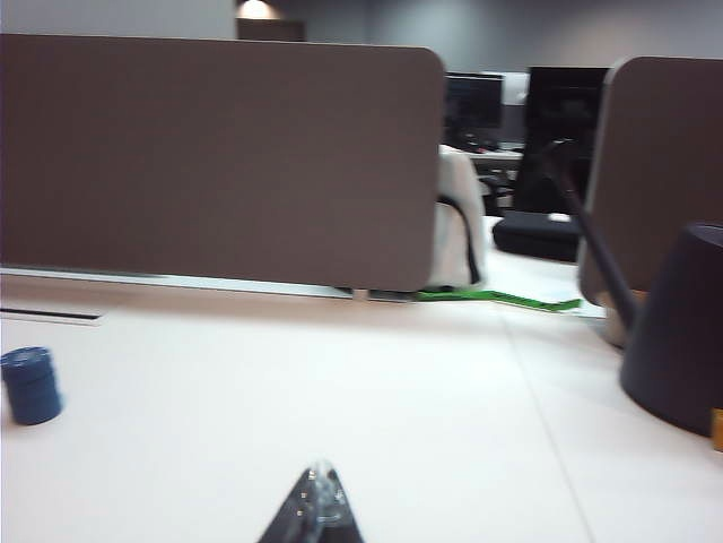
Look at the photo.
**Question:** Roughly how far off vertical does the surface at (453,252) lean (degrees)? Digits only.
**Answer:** 9

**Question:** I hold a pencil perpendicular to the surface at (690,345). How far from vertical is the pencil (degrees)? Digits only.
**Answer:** 80

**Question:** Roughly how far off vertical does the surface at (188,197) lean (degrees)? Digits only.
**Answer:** 2

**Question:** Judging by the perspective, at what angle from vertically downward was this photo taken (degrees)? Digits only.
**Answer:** 73

